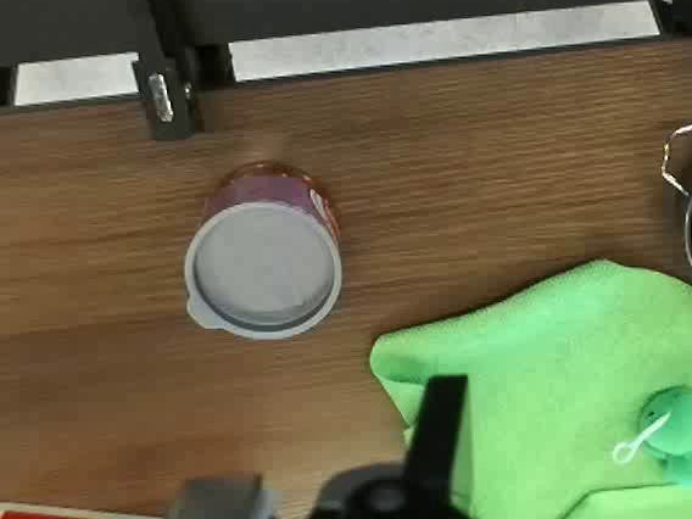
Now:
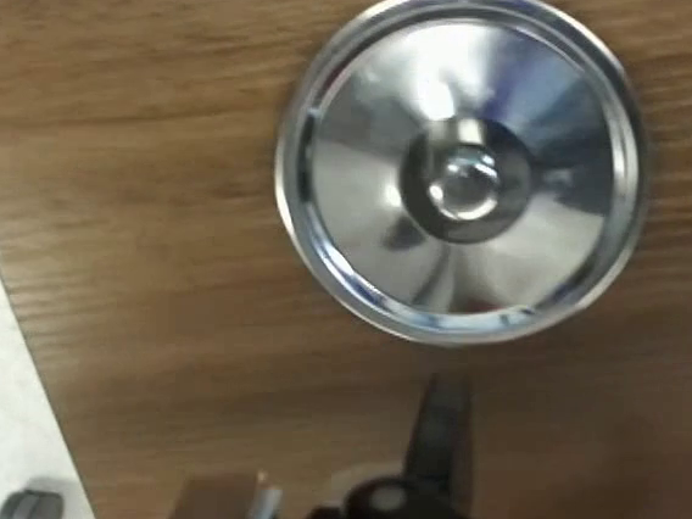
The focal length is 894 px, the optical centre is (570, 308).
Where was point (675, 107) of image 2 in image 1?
[78, 265]
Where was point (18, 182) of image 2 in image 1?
out of view
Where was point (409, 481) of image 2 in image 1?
on the gripper
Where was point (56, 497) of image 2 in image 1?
out of view
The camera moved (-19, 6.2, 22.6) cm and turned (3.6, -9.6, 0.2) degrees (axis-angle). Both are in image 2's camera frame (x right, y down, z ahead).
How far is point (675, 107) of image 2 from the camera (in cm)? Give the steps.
Same point in image 1: (78, 265)
Lens distortion: small
Without the rotation = (78, 265) rotated by (-3.6, 9.6, -0.2) degrees = (259, 324)
Parallax in x = 259 - 675 = -416 px
Pixels from centre = 259 - 570 = -311 px
Depth = (focal length × move right - pixels from centre × move ahead) / parallax = (894 × (-19) - (-311) × 22.6) / (-416) = (-16986 - (-7028.6)) / (-416) = -9957.4 / (-416) = 23.9 cm
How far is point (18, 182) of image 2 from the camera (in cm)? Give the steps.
Same point in image 1: out of view, so can't triangulate
Depth ≈ 23.8 cm
